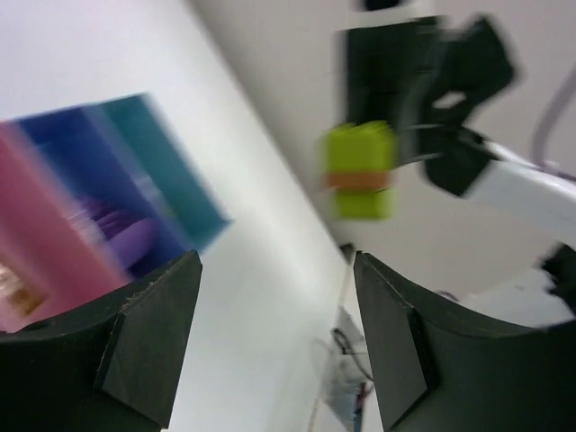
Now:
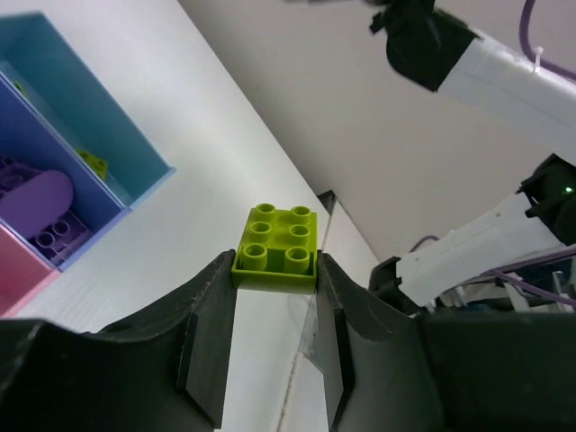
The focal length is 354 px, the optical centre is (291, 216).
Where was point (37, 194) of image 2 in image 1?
[129, 238]
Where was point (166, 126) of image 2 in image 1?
[216, 179]
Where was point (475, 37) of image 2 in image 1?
moved
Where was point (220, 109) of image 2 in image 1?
[260, 165]
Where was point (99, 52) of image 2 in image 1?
[169, 116]
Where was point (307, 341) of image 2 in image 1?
[327, 387]
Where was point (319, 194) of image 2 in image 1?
[342, 245]
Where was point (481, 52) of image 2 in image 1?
moved
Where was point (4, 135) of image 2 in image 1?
[105, 187]
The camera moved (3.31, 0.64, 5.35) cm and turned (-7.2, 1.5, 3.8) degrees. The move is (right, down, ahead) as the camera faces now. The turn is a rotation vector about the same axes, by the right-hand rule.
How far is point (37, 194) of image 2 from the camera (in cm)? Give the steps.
Match in image 1: (129, 238)
Lens distortion: small
With the camera's turn undone = (129, 238) rotated by (7.2, -1.5, -3.8) degrees = (118, 205)
Parallax in x = 118 − 37 = 81 px
Pixels from centre = 118 − 291 = -173 px
Depth = (focal length × move right − pixels from centre × move ahead) / parallax = (354 × 3.31 − (-173) × 5.35) / 81 = (1171.74 − (-925.55)) / 81 = 2097.29 / 81 = 25.9 cm
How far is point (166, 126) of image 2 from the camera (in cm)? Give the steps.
Match in image 1: (216, 179)
Lens distortion: small
With the camera's turn undone = (216, 179) rotated by (7.2, -1.5, -3.8) degrees = (201, 138)
Parallax in x = 201 − 166 = 35 px
Pixels from centre = 201 − 291 = -90 px
Depth = (focal length × move right − pixels from centre × move ahead) / parallax = (354 × 3.31 − (-90) × 5.35) / 35 = (1171.74 − (-481.5)) / 35 = 1653.24 / 35 = 47.2 cm
